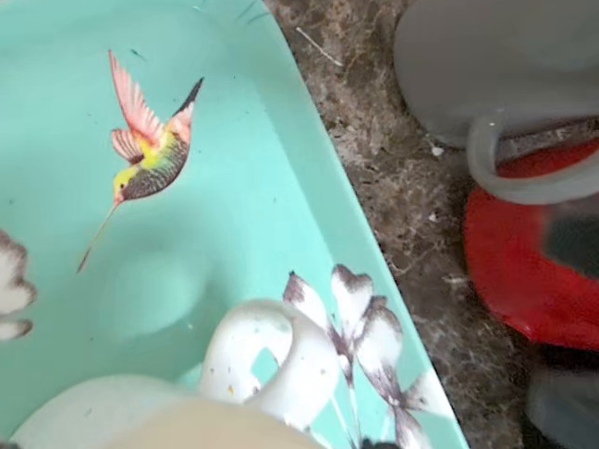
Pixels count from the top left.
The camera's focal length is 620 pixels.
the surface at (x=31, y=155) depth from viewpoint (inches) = 7.8
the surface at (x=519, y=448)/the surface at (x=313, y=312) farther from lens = surface at (x=519, y=448)
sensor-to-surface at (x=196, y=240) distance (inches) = 9.1
